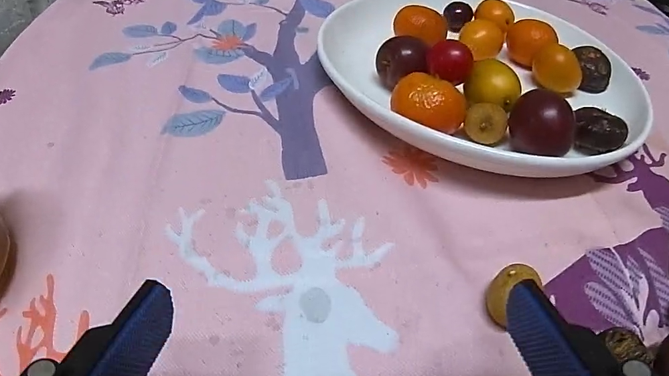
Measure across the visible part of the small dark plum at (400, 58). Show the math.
Real span ≈ 3.8 cm
Endpoints: (376, 71), (426, 45)
Span in pixels = √((426 - 376)² + (71 - 45)²) = 56 px
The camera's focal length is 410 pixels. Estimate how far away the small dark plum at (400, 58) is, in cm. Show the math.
Distance from the camera = focal length × real span / span in pixels = 410 × 3.8 / 56 = 27.8 cm
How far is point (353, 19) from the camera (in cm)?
32.6
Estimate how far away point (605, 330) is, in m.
0.15
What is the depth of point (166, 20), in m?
0.37
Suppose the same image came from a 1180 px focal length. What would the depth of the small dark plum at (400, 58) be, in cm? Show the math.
Distance from the camera = focal length × real span / span in pixels = 1180 × 3.8 / 56 = 80.1 cm
